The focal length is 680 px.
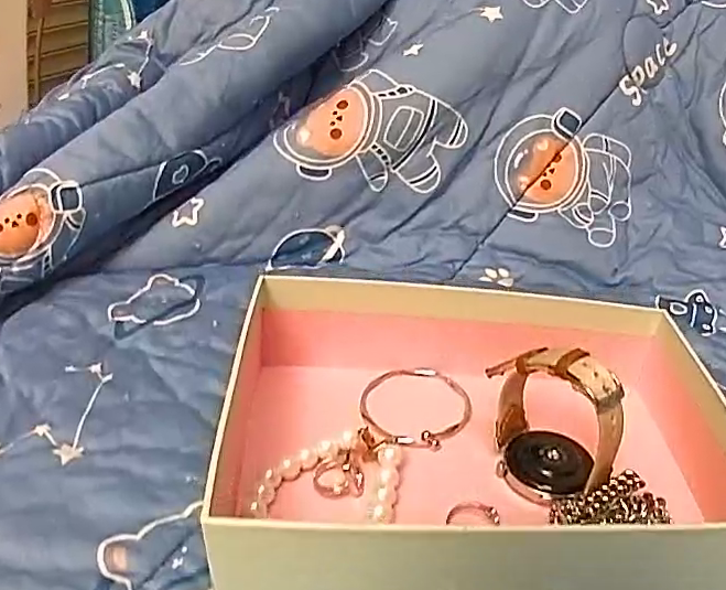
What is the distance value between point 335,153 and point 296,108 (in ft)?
0.323

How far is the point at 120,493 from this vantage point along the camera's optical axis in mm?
240

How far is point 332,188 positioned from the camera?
416 millimetres

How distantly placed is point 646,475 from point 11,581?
264 mm

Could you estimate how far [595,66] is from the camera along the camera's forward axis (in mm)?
434

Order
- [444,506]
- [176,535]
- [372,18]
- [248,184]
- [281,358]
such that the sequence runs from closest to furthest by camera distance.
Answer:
1. [176,535]
2. [444,506]
3. [281,358]
4. [248,184]
5. [372,18]

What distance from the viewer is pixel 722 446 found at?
24.5 centimetres

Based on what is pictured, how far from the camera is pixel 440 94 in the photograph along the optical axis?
41.0 centimetres

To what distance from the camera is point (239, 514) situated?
23.6cm

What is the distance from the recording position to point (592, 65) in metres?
0.434

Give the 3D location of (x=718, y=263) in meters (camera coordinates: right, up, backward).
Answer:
(0.259, 0.033, -0.453)

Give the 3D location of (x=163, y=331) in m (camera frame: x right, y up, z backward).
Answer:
(-0.104, -0.015, -0.341)

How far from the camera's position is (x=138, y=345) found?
1.071ft

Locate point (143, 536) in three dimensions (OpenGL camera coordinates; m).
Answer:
(-0.082, -0.082, -0.225)

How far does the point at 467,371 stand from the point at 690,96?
307 mm

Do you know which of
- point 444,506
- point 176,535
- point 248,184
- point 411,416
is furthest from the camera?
point 248,184

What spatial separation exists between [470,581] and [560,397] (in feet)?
0.498

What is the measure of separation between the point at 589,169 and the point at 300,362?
24.4 cm

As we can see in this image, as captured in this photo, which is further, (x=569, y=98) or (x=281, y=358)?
(x=569, y=98)

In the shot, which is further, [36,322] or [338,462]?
[36,322]

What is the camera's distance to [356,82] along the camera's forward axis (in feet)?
1.383

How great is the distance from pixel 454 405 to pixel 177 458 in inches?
5.08

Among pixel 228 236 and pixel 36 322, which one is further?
pixel 228 236
